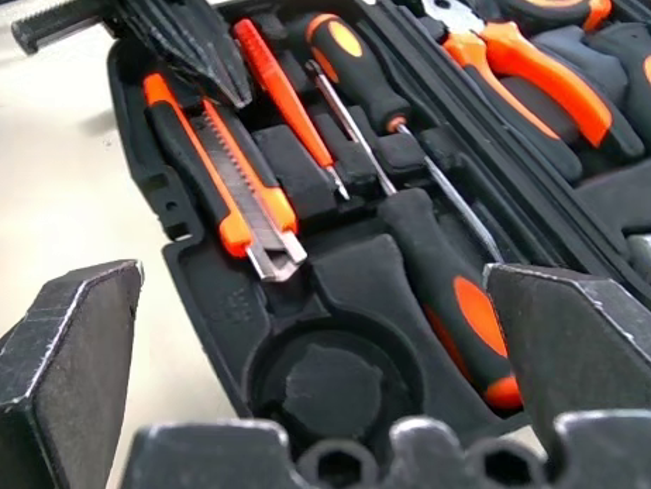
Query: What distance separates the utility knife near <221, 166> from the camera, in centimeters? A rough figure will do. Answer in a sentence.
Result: The utility knife near <221, 166> is at a depth of 18 cm.
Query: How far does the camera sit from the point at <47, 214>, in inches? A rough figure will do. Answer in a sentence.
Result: The camera sees the point at <47, 214> at a depth of 9 in.
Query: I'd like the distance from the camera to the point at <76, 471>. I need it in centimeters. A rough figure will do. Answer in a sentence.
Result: Looking through the camera, the point at <76, 471> is about 6 cm away.
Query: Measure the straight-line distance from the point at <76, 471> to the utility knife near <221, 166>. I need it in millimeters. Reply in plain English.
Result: Straight-line distance, the point at <76, 471> to the utility knife near <221, 166>: 125 mm.
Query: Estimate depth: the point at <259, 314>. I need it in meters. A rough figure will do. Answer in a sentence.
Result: The depth of the point at <259, 314> is 0.15 m.
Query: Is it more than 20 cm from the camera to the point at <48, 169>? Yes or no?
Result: Yes.
